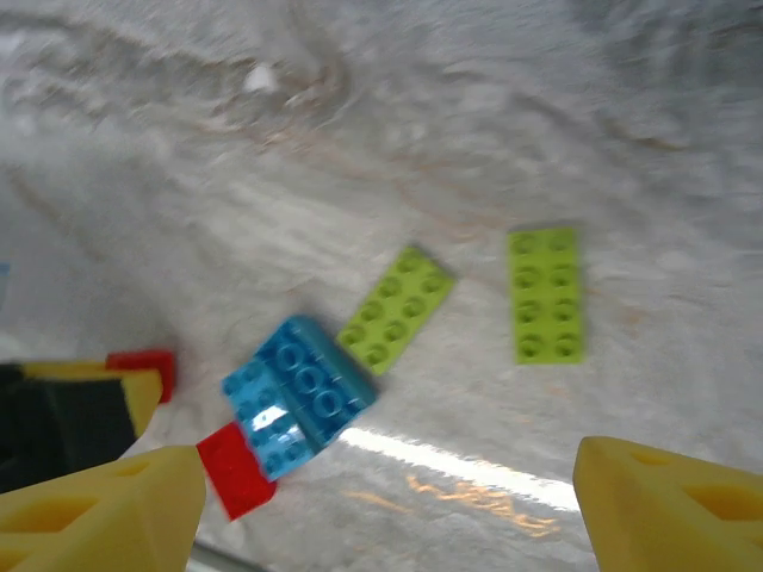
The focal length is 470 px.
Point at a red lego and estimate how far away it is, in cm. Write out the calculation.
Location: (240, 483)
Edges: (215, 432), (256, 507)
Size in the image = √((256 - 215)² + (507 - 432)²) = 85 px
Physical size ≈ 4.7 cm
Distance from the camera = focal length · physical size / size in the image = 470 · 4.7 / 85 = 26.0 cm
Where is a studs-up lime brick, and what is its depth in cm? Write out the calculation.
Location: (414, 286)
Edges: (357, 360), (433, 261)
Size in the image = √((433 - 357)² + (360 - 261)²) = 125 px
Physical size ≈ 6.6 cm
Distance from the camera = focal length · physical size / size in the image = 470 · 6.6 / 125 = 24.8 cm
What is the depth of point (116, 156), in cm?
31.2
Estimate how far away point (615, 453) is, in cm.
8.1
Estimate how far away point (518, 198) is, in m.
0.230
